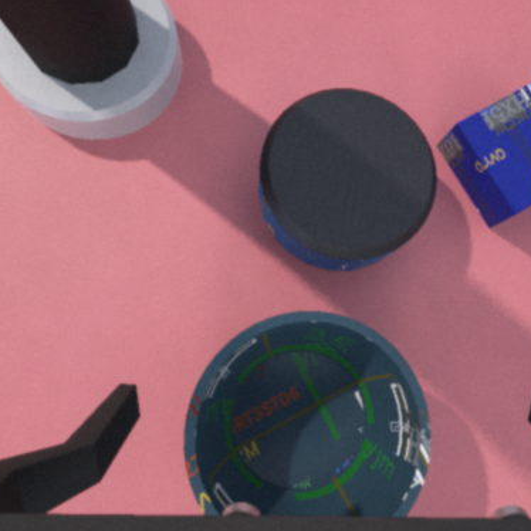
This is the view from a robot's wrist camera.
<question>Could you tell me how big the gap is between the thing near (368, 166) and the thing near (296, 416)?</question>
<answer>2.8 centimeters</answer>
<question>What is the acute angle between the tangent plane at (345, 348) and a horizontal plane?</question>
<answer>66 degrees</answer>
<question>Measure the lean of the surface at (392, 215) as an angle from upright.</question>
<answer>90 degrees</answer>
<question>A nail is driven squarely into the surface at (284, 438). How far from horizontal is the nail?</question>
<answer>90 degrees</answer>
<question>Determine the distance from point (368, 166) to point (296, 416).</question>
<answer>12.2 centimeters</answer>
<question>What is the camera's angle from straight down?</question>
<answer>12 degrees</answer>
